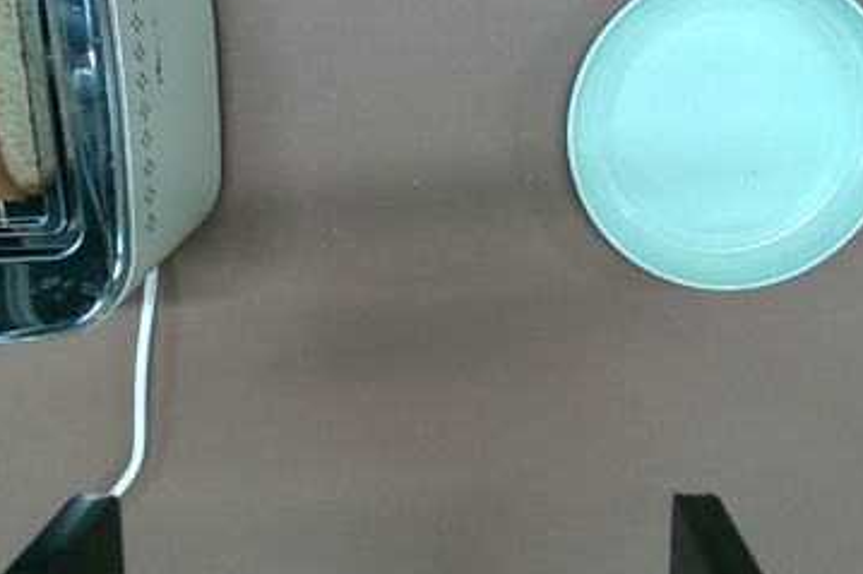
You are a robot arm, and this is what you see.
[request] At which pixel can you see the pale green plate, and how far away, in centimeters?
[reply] (736, 123), 57 cm
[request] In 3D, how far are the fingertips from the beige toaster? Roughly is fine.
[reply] ~33 cm.
